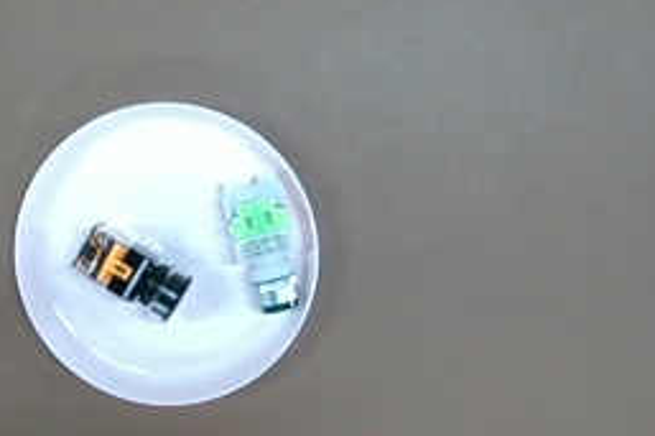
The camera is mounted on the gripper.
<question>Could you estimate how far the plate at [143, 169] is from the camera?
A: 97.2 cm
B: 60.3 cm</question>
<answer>B</answer>
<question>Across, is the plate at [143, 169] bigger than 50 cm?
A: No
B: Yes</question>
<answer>A</answer>
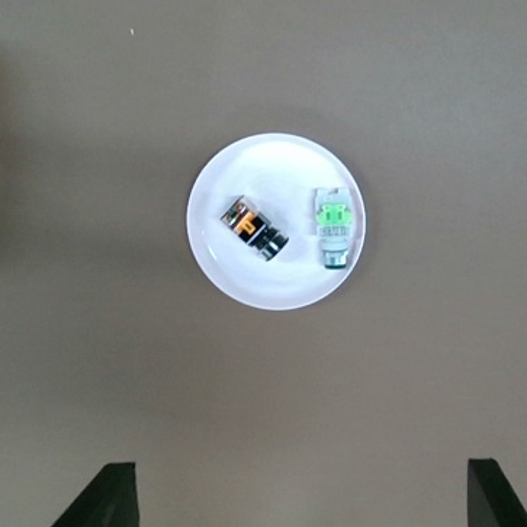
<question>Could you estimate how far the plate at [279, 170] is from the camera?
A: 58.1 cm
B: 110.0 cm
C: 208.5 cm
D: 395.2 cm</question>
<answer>A</answer>
